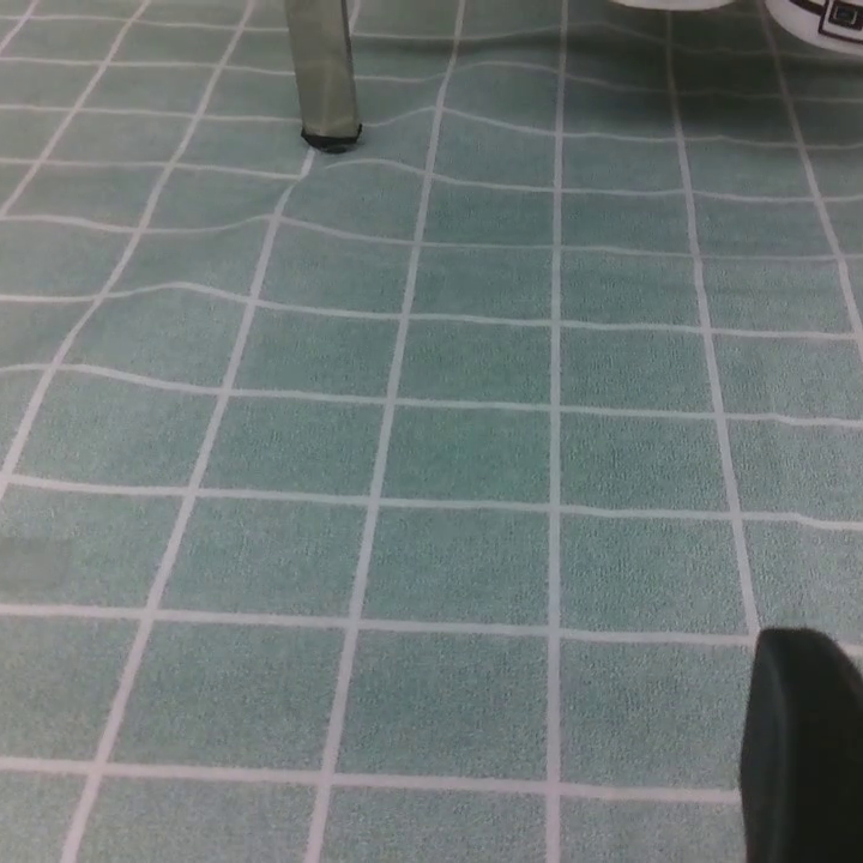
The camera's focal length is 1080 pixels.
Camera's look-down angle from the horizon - 42 deg
